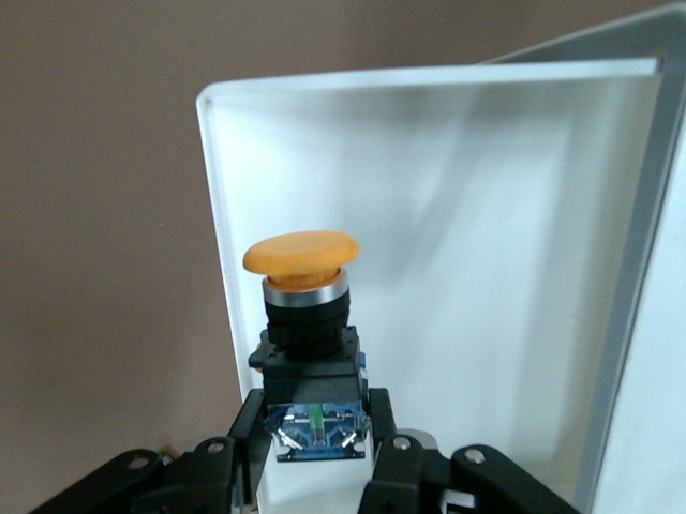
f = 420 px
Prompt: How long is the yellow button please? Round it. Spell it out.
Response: Four centimetres.

